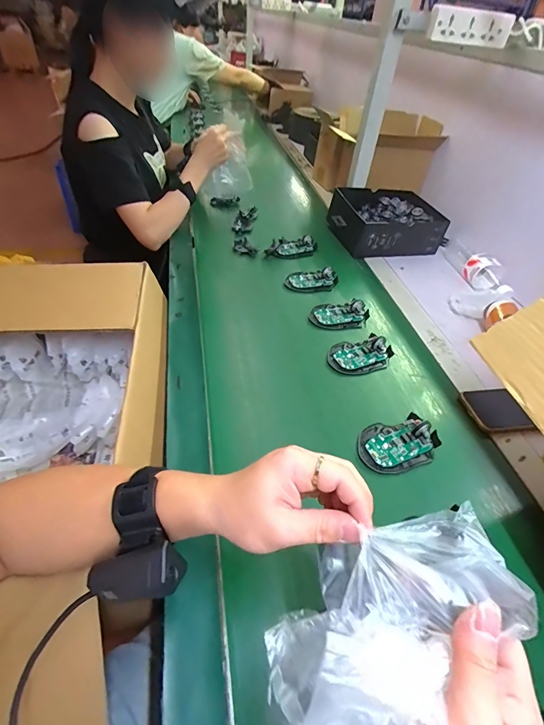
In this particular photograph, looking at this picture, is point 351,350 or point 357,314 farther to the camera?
point 357,314

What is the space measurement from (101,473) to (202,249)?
622 mm

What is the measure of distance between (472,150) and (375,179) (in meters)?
0.24

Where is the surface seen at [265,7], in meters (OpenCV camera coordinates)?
(-0.032, -1.774, 1.810)

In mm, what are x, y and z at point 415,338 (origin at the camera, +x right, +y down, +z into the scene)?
(263, -45, 664)

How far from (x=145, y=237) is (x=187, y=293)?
218mm

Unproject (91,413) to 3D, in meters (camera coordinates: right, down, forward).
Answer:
(-0.261, 0.075, 0.525)

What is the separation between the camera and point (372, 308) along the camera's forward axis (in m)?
0.70

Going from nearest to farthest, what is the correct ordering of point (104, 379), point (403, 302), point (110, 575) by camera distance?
1. point (110, 575)
2. point (104, 379)
3. point (403, 302)

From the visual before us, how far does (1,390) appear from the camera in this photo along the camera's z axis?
0.61 m

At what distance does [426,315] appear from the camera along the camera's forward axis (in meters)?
0.72

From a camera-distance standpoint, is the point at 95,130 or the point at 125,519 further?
the point at 95,130

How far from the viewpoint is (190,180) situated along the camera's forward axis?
825 mm

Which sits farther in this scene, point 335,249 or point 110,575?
point 335,249

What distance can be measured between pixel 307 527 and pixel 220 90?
220.2 centimetres

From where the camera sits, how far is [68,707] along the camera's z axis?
0.31m

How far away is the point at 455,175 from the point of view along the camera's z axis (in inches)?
36.67

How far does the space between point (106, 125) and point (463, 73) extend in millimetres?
826

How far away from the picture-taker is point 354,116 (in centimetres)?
100.0

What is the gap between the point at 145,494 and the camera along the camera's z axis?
29.3cm

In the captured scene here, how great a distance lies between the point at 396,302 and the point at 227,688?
0.67 metres

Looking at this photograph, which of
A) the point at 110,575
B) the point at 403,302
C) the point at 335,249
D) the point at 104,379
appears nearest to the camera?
the point at 110,575

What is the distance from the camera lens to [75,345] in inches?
22.88
